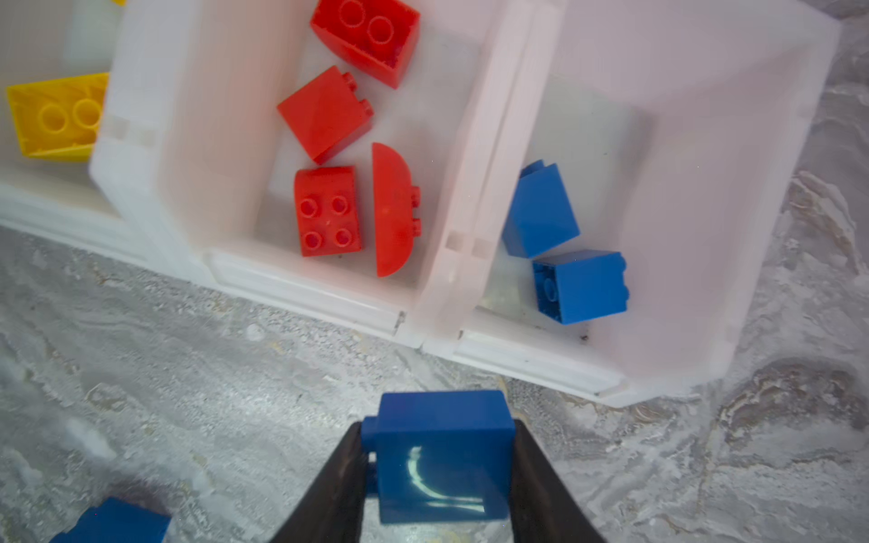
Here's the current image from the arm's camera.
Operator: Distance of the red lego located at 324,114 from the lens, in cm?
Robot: 16.5 centimetres
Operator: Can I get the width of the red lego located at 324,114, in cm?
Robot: 3.8 centimetres
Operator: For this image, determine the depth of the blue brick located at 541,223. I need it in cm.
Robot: 16.1 centimetres
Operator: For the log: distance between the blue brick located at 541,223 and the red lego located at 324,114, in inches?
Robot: 5.1 inches
